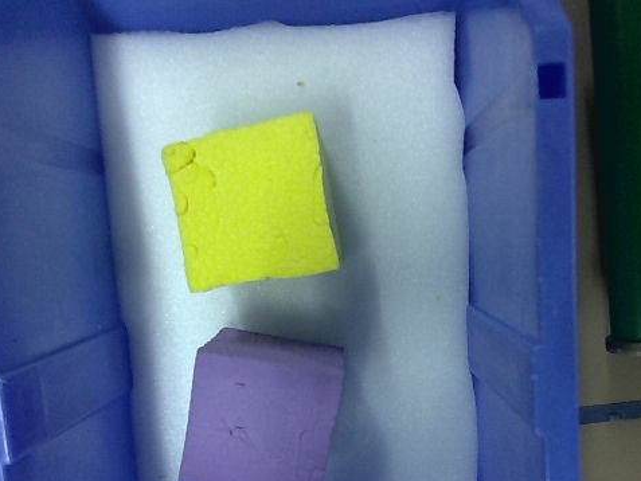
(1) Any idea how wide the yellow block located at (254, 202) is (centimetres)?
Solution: 5.5
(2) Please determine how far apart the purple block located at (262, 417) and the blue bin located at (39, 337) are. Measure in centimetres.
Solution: 8.8
